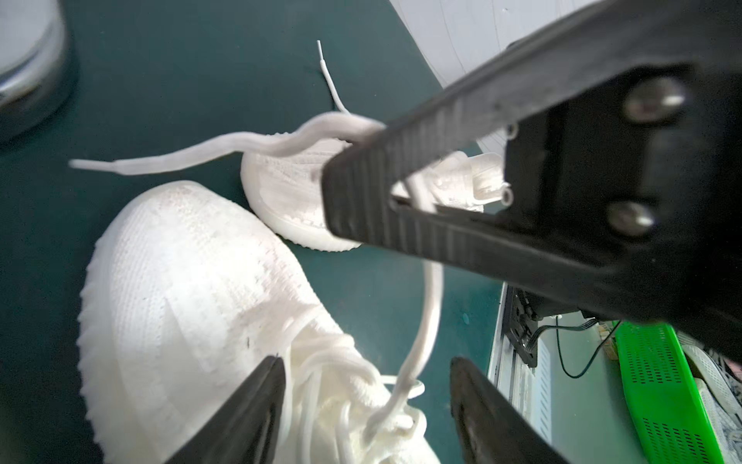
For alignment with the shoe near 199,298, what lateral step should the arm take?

0.067 m to the left

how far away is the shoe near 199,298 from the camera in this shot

about 0.104 m

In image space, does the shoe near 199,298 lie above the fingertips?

yes

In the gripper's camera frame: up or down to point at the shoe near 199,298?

up

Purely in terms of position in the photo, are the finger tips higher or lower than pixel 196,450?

higher

